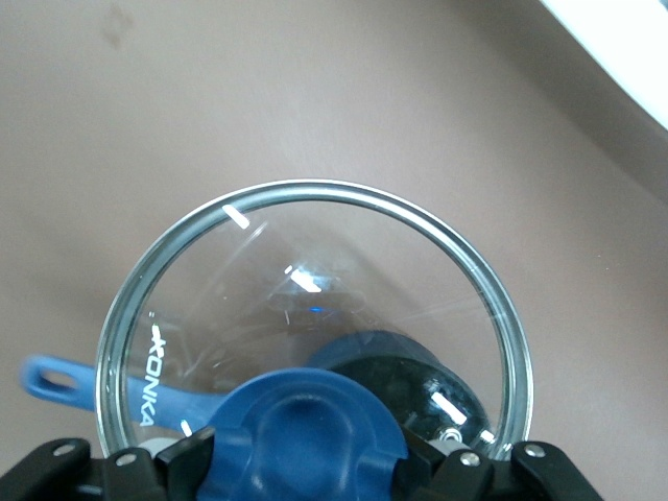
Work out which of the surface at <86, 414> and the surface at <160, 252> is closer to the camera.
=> The surface at <160, 252>
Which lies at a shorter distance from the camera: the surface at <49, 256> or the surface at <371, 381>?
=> The surface at <371, 381>
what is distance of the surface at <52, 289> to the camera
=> Roughly 37.0 cm
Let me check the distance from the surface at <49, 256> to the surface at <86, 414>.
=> Roughly 15.4 cm
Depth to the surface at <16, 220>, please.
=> Roughly 36.4 cm
